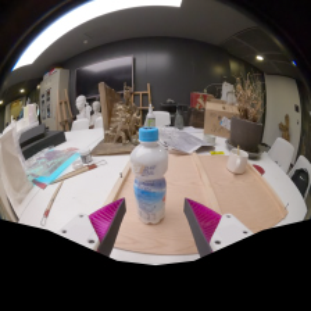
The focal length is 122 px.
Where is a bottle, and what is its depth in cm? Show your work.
Position in the image: (148, 178)
Edge pixels: (135, 175), (163, 175)
Size in pixels = 163 - 135 = 28 px
Physical size ~ 4.5 cm
Depth = focal length * physical size / size in pixels = 122 * 4.5 / 28 = 19.6 cm
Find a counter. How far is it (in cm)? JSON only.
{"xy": [236, 194], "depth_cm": 30.5}
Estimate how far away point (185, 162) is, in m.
0.515
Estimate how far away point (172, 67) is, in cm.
205.9
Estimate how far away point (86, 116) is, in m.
2.227
